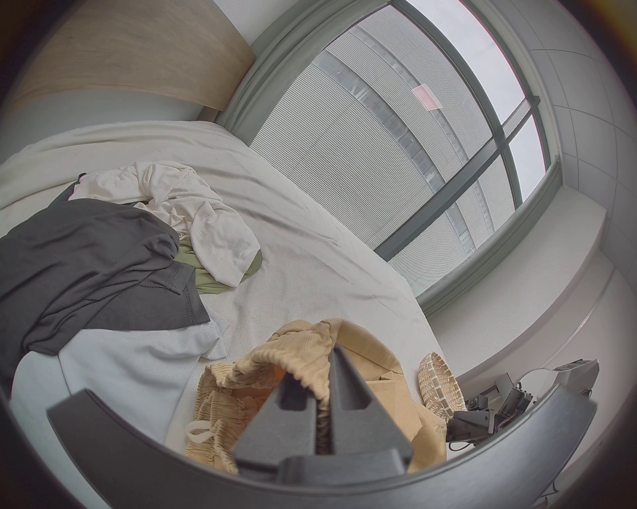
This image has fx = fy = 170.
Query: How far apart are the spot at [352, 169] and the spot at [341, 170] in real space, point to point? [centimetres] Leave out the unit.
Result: 7.5
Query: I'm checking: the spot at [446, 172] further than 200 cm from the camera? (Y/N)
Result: N.
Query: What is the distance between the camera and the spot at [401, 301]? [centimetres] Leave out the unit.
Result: 89.9
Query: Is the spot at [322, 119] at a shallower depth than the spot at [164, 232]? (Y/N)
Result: N.
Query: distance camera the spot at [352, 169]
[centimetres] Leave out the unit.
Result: 113.0
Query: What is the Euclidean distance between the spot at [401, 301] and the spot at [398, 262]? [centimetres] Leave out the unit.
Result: 64.5
